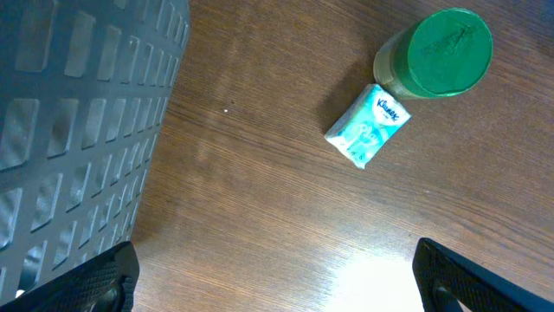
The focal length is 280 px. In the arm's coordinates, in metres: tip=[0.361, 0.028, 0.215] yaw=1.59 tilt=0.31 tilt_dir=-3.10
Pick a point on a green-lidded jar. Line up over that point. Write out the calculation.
Green-lidded jar: pixel (431, 61)
Spot straight below the gripper: (277, 156)
Offset right in the image ≈ 0.119 m
Offset up in the image ≈ 0.089 m
Image right, in the arm's axes = (cos(yaw), sin(yaw)) = (cos(1.59), sin(1.59)) = (-0.019, 1.000)
Image up, in the arm's axes = (-sin(yaw), cos(yaw)) = (-1.000, -0.019)
Move = offset right · image right + offset up · image up = 0.119 · (-0.019, 1.000) + 0.089 · (-1.000, -0.019) = (-0.091, 0.117) m
Target = tip + move = (0.361, 0.028) + (-0.091, 0.117) = (0.270, 0.145) m
Length of the move = √((-0.091)² + 0.117²) = 0.148 m
Already lined up (within 0.02 m)? 0.148 ≥ 0.02, so no
